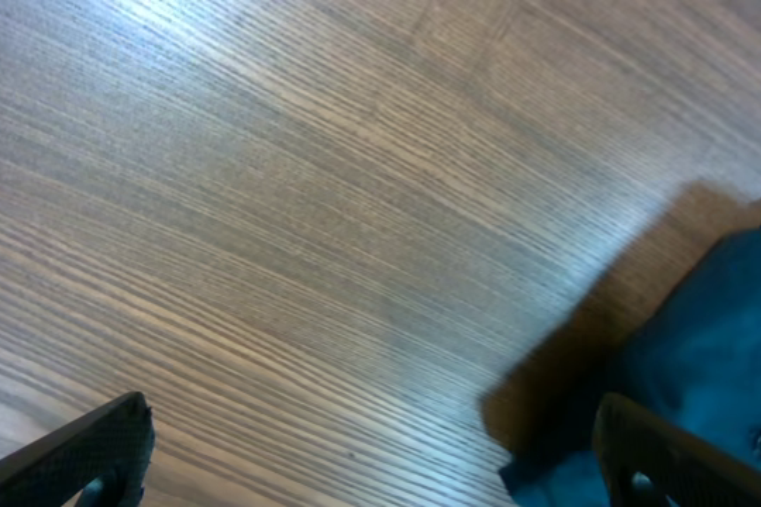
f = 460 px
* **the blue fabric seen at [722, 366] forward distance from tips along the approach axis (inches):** 4.8
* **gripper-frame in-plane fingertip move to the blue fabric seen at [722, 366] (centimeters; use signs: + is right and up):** (18.7, -9.0)
